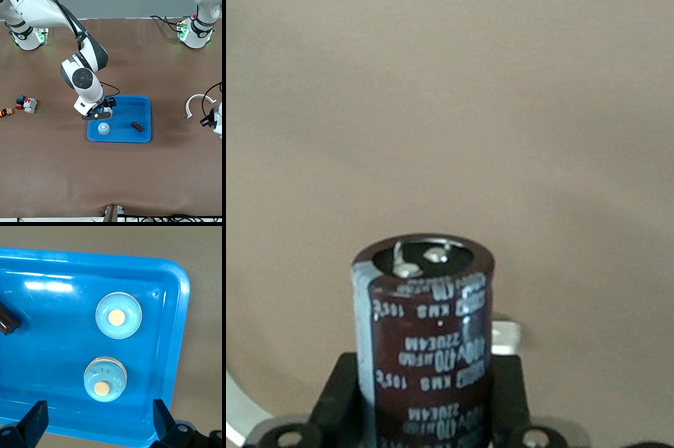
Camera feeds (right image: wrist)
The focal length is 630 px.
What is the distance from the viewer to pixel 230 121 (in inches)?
12.45

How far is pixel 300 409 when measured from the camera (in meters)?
0.37

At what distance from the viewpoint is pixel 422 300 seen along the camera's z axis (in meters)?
0.13

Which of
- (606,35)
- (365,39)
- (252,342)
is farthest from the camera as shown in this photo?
(252,342)

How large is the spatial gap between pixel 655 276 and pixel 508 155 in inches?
3.59

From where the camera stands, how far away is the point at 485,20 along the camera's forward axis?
276 mm

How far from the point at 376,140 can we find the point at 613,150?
0.11m

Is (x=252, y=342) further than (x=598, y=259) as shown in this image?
Yes

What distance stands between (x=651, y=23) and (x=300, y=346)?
245mm

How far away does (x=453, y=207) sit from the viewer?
309mm

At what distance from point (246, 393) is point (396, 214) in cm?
14.7

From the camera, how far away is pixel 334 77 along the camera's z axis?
298mm

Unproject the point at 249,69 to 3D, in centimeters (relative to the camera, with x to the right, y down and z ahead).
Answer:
(-9.8, -7.6, 30.5)

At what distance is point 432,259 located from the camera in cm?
14.4

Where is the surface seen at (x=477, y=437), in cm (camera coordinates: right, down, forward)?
(0.6, 4.7, 14.5)

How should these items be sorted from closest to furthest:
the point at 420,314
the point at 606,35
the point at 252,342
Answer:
the point at 420,314
the point at 606,35
the point at 252,342

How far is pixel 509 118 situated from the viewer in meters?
0.29

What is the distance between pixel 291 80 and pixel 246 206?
7.2 cm

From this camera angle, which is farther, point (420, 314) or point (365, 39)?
point (365, 39)

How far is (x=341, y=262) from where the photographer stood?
33.2 centimetres

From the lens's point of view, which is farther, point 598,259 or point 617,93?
point 598,259

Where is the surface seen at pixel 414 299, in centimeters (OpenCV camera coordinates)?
(-0.7, 1.5, 12.9)

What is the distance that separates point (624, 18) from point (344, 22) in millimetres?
127
